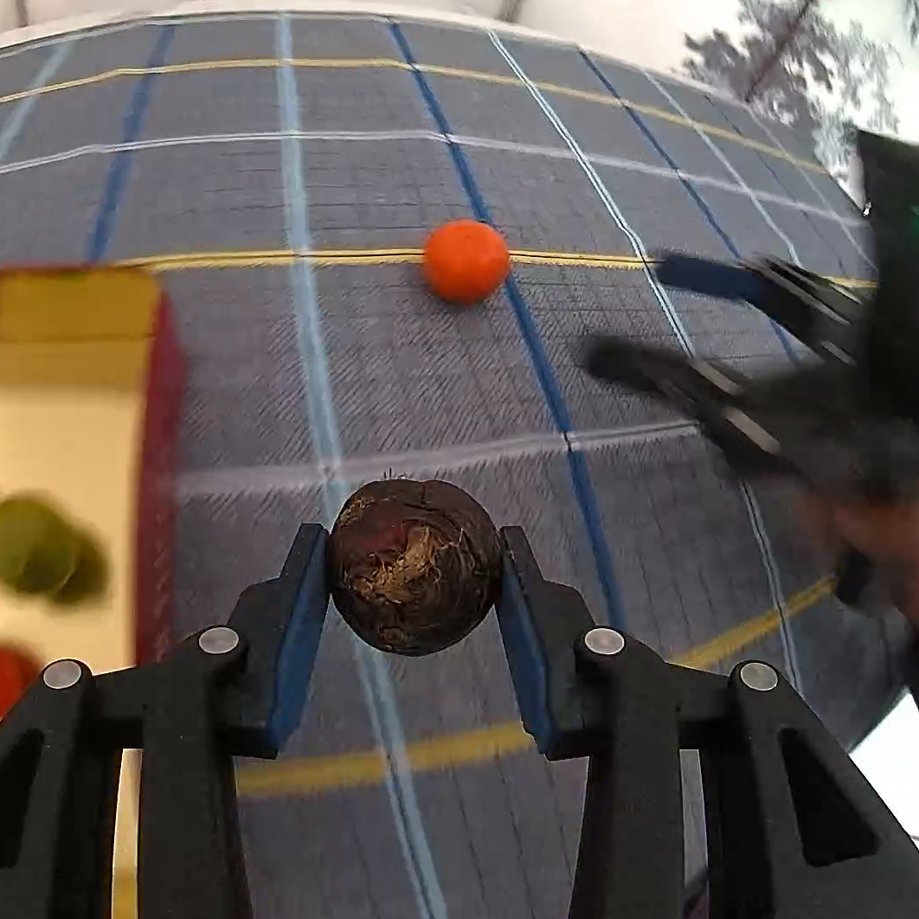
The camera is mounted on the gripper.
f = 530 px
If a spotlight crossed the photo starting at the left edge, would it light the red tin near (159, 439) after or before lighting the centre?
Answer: before
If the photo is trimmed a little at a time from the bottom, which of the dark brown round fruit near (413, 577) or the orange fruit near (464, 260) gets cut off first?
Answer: the dark brown round fruit
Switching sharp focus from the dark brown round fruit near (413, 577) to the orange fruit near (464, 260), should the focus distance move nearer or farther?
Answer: farther
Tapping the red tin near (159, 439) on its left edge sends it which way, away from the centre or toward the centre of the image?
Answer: toward the centre
